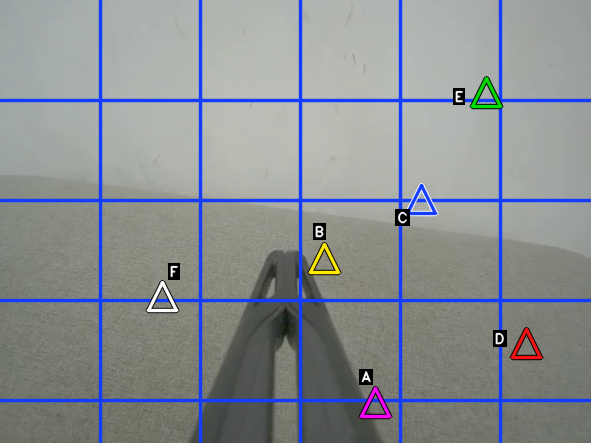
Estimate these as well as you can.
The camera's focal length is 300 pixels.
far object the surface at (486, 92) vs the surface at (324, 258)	the surface at (486, 92)
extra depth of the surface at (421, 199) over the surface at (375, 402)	367 mm
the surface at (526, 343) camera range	287 mm
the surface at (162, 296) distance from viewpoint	283 mm
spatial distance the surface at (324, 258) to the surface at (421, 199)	320 mm
